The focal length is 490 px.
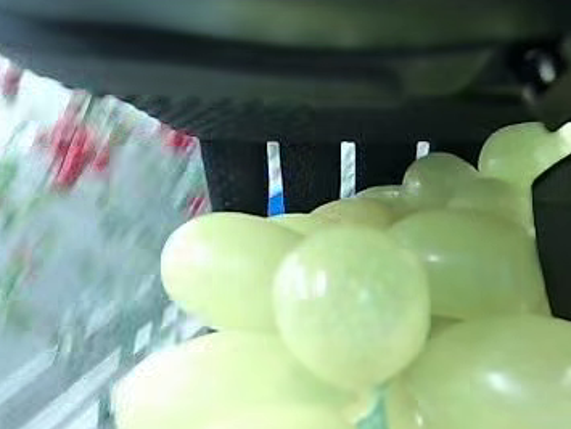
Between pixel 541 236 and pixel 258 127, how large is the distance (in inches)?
2.00

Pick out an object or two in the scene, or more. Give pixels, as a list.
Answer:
- grapes [364,420]

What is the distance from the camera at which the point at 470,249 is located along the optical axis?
73mm

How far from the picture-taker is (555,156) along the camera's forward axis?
80 mm

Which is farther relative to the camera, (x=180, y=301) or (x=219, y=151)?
(x=219, y=151)

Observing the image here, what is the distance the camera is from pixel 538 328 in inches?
2.40

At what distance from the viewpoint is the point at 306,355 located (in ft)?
0.19

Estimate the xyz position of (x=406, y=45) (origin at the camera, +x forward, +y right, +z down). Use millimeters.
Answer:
(56, 13, -18)

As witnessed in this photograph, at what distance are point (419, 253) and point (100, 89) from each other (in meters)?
0.05

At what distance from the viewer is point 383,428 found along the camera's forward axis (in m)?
0.07

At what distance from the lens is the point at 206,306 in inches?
3.02

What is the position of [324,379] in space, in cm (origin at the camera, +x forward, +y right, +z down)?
(6.0, 0.5, 2.1)

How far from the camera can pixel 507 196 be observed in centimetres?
8.2

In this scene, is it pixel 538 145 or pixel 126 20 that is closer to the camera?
pixel 126 20

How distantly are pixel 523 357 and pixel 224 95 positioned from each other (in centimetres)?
5.2

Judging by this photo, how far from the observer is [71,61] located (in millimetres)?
63

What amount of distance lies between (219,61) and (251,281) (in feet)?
0.10

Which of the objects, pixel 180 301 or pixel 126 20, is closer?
pixel 126 20
